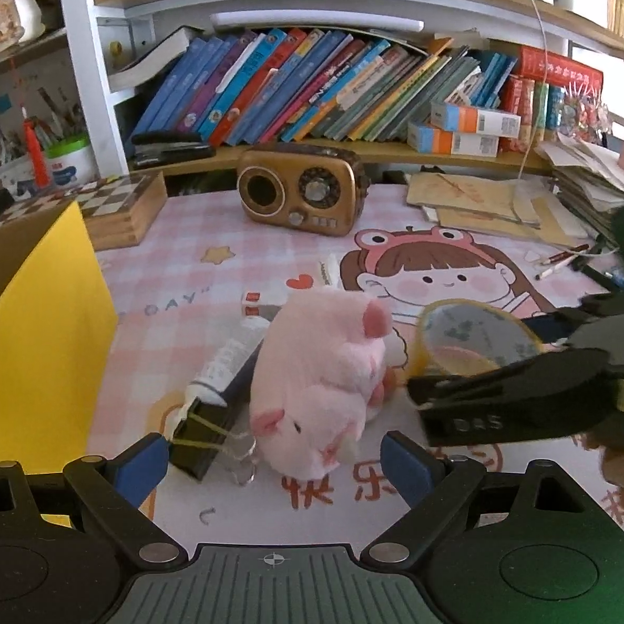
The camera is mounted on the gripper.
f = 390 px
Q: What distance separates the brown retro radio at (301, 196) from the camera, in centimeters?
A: It's 38.5 centimeters away.
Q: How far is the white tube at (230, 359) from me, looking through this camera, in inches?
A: It's about 9.5 inches away.
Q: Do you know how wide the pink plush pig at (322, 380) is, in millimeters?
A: My estimate is 74 millimeters.
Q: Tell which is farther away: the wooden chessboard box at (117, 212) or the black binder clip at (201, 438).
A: The wooden chessboard box, it's more distant.
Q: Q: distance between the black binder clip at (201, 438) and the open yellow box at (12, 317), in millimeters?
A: My estimate is 118 millimeters.
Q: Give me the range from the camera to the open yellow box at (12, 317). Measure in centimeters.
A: 16.8 centimeters or so.
